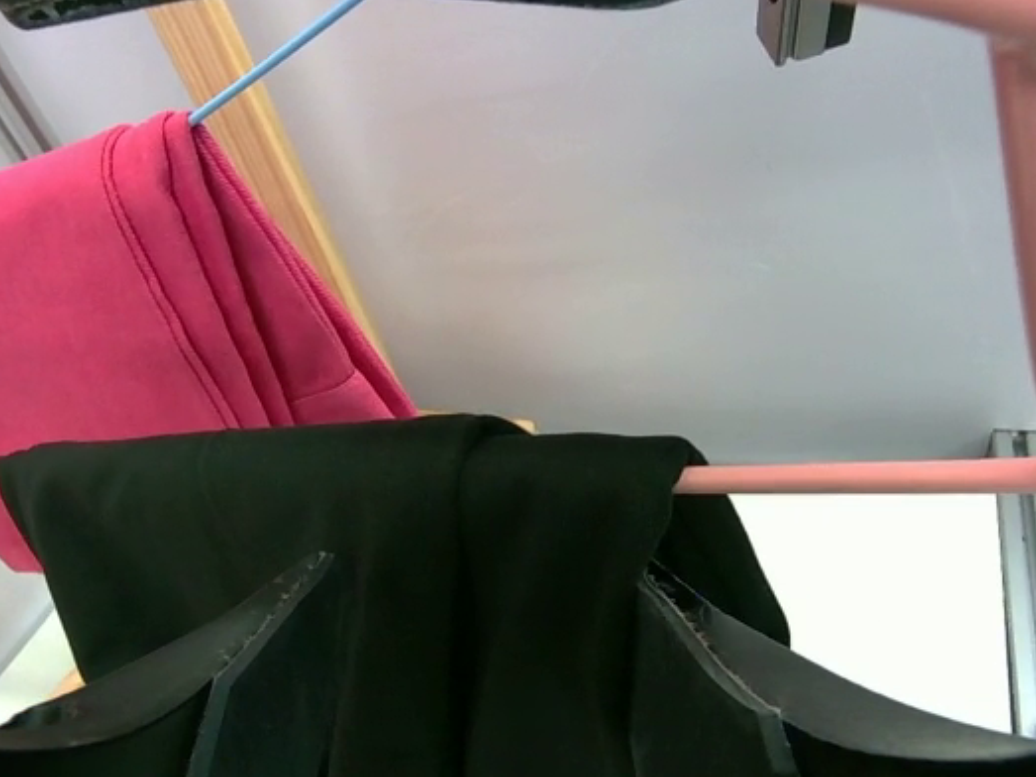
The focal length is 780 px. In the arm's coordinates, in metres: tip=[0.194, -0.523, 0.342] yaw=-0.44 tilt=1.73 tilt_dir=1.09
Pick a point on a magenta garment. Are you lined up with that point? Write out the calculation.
Magenta garment: pixel (98, 292)
Where the gripper would land, going straight down: (472, 572)
Gap right in the image: about -0.185 m
Gap up in the image: about 0.224 m
Image right, in the arm's axes = (cos(yaw), sin(yaw)) = (cos(-0.44), sin(-0.44)) = (0.905, -0.426)
Image up, in the arm's axes = (-sin(yaw), cos(yaw)) = (0.426, 0.905)
Move = gap right * image right + gap up * image up = -0.185 * (0.905, -0.426) + 0.224 * (0.426, 0.905) = (-0.072, 0.282) m
Target = tip + move = (0.194, -0.523) + (-0.072, 0.282) = (0.122, -0.241) m
Length of the move = sqrt((-0.072)^2 + 0.282^2) = 0.291 m
Lined up (within 0.02 m)? 0.291 >= 0.02, so no
